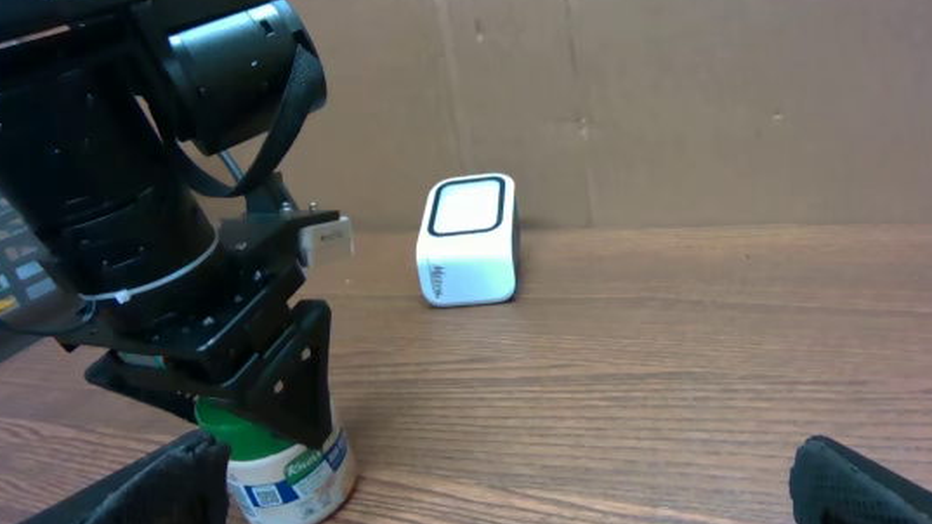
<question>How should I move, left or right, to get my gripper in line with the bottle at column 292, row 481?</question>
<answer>left</answer>
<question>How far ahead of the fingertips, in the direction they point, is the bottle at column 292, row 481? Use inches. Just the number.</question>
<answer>5.8</answer>
